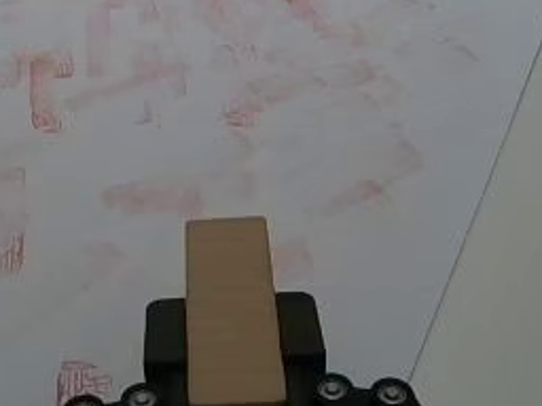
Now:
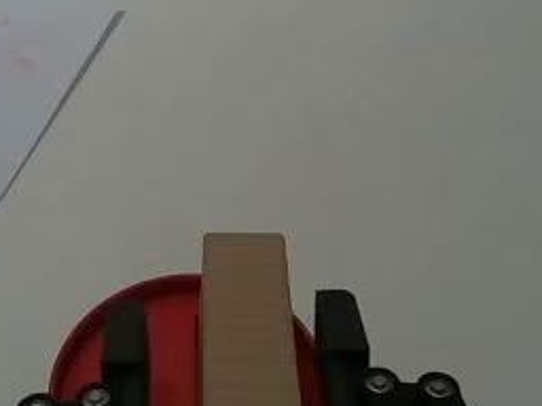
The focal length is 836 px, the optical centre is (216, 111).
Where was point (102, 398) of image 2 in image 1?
on the gripper
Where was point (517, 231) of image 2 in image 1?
out of view
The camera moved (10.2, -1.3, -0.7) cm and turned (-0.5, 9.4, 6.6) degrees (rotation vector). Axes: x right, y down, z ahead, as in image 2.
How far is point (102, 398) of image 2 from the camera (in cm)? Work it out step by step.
Same point in image 1: it moves with the camera, so can't triangulate
Depth by eye ≈ 14.6 cm
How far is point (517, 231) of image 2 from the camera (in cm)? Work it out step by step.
Same point in image 1: out of view, so can't triangulate
Depth by eye ≈ 24.3 cm
